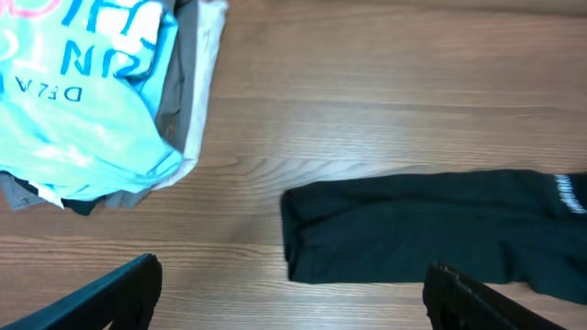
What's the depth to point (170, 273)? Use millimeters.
410 millimeters
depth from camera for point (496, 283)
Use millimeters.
435 millimeters
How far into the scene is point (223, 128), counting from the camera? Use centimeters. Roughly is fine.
43 centimeters
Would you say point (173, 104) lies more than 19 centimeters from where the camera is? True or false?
true
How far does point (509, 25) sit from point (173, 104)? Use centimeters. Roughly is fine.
53 centimeters
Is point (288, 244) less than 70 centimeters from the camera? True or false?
true
